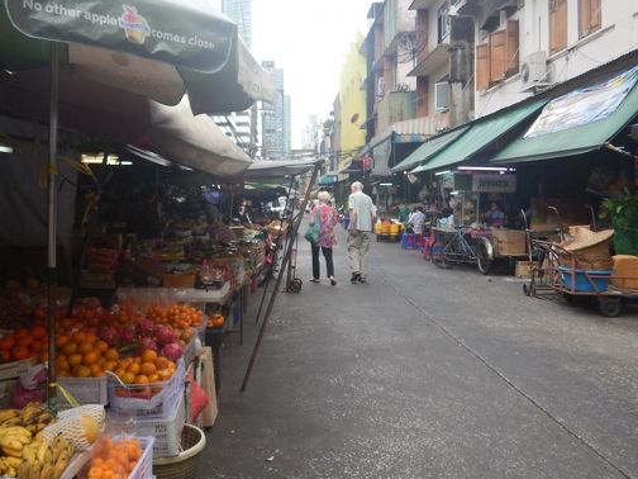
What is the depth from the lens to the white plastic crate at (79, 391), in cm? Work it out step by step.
Edge pixels: (60, 391), (107, 390)
Actual span parallel to the image plane ≈ 28.3 cm
Span in the image = √((107 - 60)² + (391 - 390)²) = 47 px
Focal length ≈ 580 px
Distance = focal length × actual span / span in the image = 580 × 28.3 / 47 = 349.2 cm
